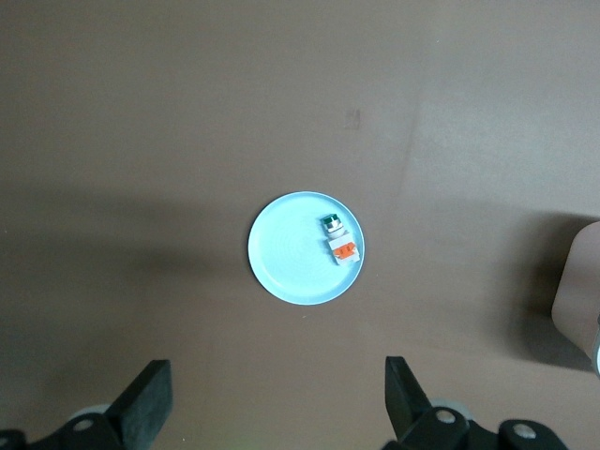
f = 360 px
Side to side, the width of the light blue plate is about 18.5 cm.
